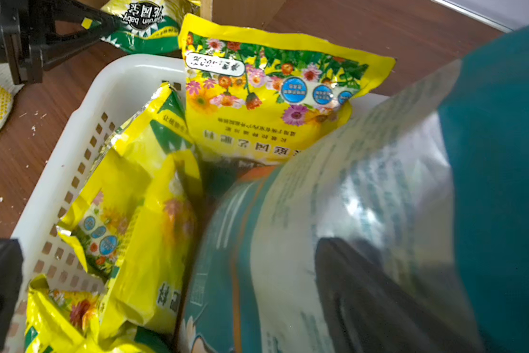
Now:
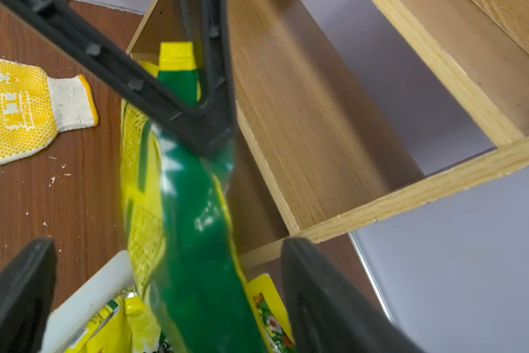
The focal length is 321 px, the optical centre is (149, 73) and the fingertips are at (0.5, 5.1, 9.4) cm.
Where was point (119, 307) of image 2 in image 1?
[104, 153]
